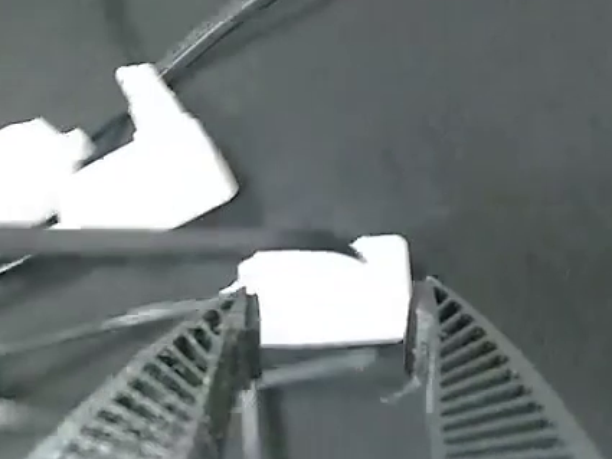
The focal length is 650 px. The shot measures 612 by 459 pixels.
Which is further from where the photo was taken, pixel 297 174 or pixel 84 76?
pixel 84 76

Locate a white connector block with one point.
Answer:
(318,285)

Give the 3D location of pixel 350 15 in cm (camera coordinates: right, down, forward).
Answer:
(1.7, -8.0, 24.3)

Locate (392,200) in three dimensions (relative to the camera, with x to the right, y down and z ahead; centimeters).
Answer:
(2.9, -1.0, 22.2)

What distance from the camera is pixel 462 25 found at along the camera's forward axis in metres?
0.24

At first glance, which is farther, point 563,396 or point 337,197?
point 337,197

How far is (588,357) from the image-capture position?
20.1 centimetres

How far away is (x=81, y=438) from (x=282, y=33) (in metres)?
0.18

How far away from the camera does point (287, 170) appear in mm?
229

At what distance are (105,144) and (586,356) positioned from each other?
178 mm

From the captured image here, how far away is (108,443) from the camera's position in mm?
90

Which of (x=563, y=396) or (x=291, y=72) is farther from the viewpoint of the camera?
(x=291, y=72)

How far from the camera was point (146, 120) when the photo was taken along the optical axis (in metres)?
0.21

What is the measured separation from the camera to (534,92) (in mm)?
226

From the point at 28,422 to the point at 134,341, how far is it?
4.3cm

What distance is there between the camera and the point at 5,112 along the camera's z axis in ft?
0.81

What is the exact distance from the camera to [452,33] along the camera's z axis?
0.24 meters

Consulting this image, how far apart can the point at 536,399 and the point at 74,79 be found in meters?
0.21
